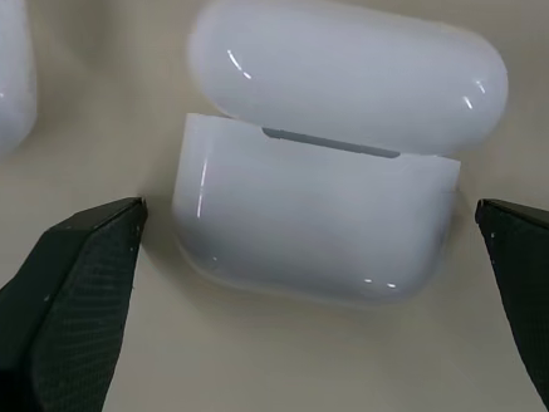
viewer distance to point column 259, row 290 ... 8.7 cm.
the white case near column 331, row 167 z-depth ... 8.2 cm.
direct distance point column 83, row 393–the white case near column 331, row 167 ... 5.0 cm.
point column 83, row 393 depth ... 7.0 cm.
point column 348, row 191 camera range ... 8.2 cm.
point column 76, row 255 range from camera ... 6.7 cm.
